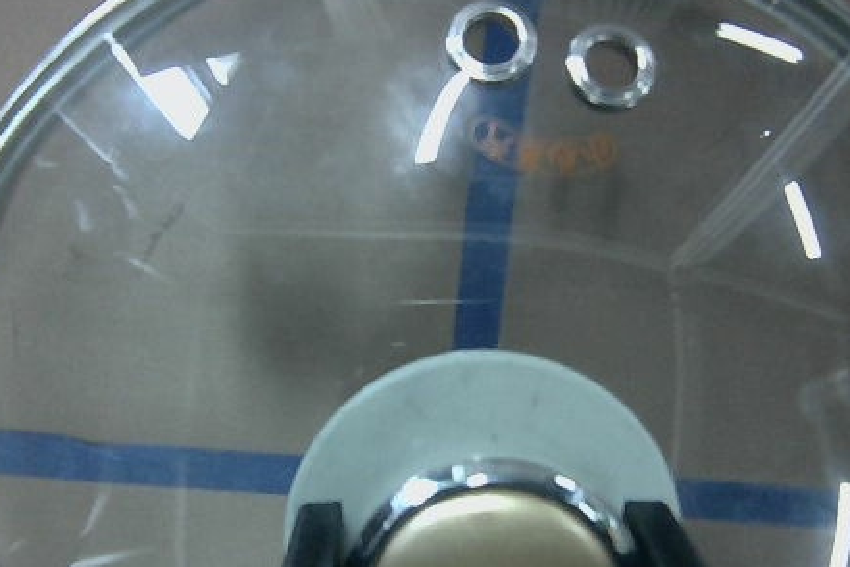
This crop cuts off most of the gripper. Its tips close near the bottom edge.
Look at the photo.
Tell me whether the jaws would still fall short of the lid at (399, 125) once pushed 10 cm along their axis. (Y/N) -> N.
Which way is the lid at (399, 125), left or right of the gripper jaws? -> Left.
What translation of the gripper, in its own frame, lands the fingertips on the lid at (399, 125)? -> Left: 1.7 cm / up: 7.6 cm / forward: 4.4 cm.
